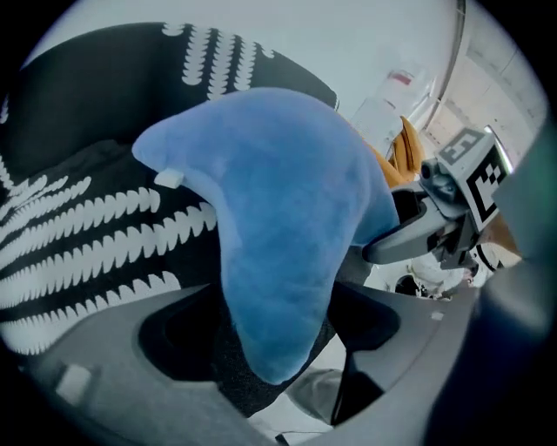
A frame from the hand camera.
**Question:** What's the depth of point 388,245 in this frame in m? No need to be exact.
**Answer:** 0.10 meters

